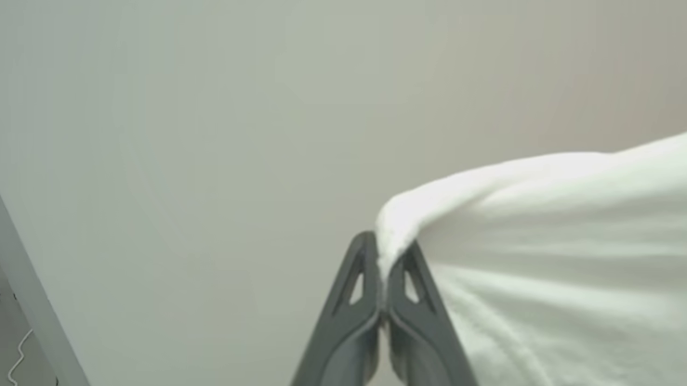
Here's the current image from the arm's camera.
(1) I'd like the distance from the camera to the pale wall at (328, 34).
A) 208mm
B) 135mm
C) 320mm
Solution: C
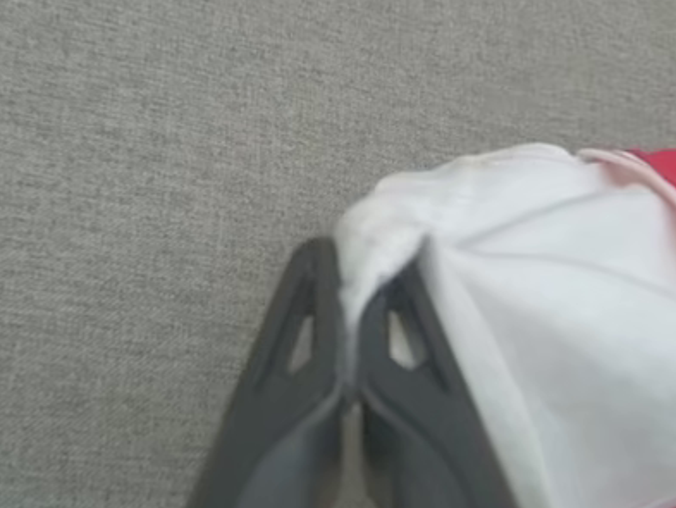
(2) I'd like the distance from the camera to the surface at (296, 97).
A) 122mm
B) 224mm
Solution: B
